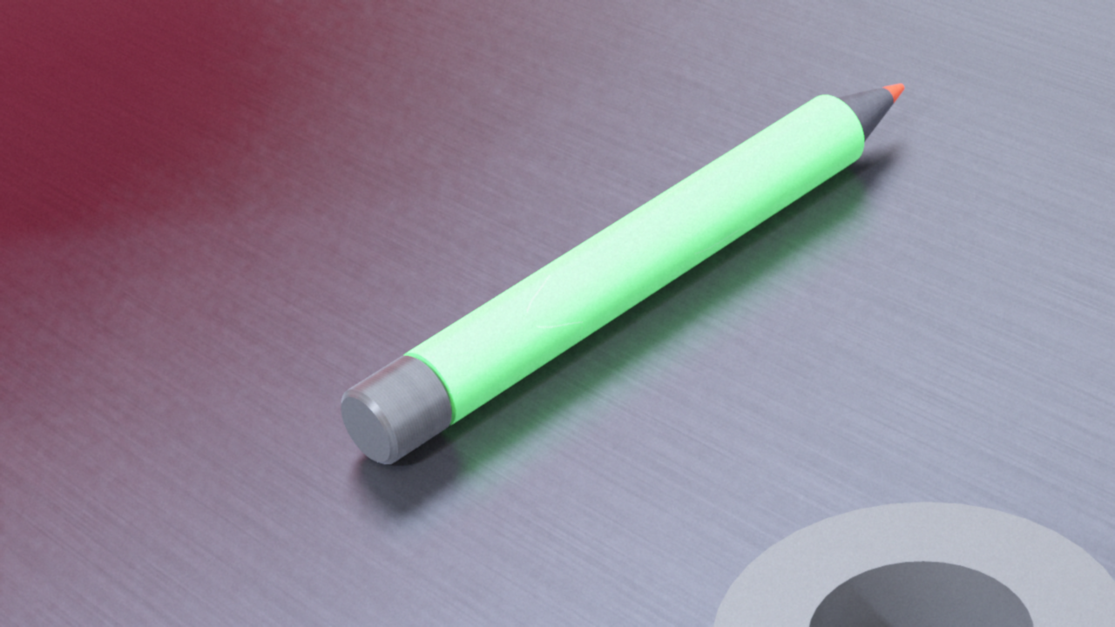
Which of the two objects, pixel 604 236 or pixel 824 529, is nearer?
pixel 824 529

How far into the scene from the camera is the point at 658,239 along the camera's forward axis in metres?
0.448

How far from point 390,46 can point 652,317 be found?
135 mm

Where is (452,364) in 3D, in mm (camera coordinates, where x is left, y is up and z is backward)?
(18, -9, -421)

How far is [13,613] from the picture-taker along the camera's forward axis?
40.1 centimetres

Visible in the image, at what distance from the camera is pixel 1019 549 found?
354 mm

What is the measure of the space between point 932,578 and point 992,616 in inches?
0.40

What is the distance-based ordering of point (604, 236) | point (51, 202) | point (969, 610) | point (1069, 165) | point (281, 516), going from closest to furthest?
1. point (969, 610)
2. point (281, 516)
3. point (604, 236)
4. point (1069, 165)
5. point (51, 202)

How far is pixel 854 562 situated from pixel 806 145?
5.26 inches

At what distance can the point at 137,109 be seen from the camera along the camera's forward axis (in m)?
0.545

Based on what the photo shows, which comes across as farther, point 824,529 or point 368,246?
point 368,246

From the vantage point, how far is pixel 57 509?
423 millimetres

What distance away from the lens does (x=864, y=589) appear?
1.167ft

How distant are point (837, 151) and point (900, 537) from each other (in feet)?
0.435

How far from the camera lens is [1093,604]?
34.2cm

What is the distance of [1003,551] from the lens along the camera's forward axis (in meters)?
0.354

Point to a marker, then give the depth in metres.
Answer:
(606, 275), 0.441 metres

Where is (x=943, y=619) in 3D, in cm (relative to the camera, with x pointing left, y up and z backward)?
(-5.8, -4.6, -36.0)
